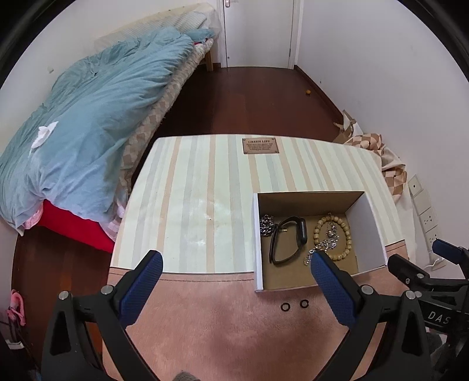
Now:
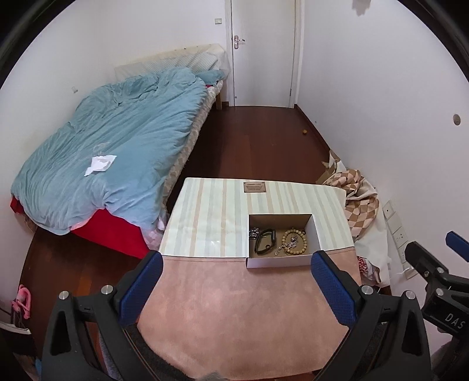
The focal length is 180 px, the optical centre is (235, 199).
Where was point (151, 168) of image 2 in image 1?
[98, 129]
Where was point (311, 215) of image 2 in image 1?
[362, 194]
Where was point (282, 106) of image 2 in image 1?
[280, 66]
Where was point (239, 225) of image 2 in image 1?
[239, 209]
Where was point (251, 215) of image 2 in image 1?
[261, 195]
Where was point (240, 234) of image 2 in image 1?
[240, 226]
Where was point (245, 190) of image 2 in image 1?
[246, 151]
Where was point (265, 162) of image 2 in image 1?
[265, 123]
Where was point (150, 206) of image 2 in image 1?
[97, 187]
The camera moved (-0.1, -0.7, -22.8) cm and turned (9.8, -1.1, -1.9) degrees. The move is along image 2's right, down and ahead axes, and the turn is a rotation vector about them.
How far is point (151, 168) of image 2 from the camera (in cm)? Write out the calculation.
In image 1: (98, 129)
Lens distortion: too large to triangulate
Depth by eye ≈ 52.0 cm
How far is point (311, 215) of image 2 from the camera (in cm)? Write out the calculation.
In image 1: (362, 194)
Lens distortion: too large to triangulate
Depth by eye ≈ 44.9 cm
